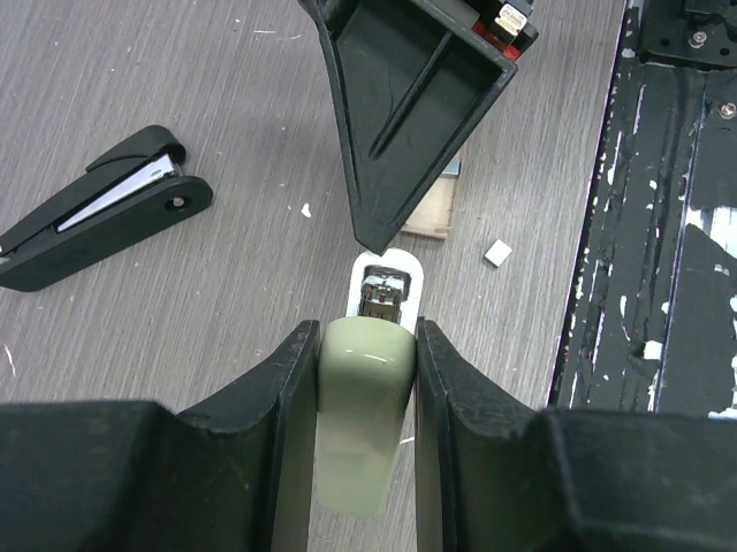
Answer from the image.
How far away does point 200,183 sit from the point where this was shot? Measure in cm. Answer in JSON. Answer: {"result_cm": 30.5}
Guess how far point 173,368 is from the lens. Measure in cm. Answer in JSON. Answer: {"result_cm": 31.5}
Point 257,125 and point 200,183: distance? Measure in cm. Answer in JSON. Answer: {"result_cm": 6.9}
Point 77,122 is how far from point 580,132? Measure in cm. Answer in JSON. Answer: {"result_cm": 38.4}
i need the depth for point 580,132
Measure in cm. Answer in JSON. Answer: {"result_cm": 32.2}
